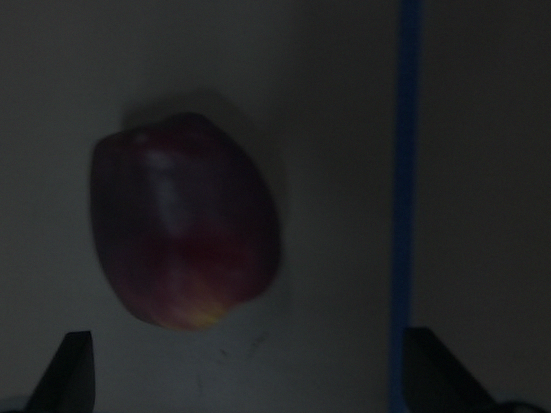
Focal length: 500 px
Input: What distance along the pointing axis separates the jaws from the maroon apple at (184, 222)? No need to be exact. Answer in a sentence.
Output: To be level with the maroon apple at (184, 222), the gripper must still advance 46 mm.
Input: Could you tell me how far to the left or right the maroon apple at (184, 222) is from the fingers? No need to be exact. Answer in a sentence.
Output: To line the gripper up with the maroon apple at (184, 222), it needs to move 21 mm left.
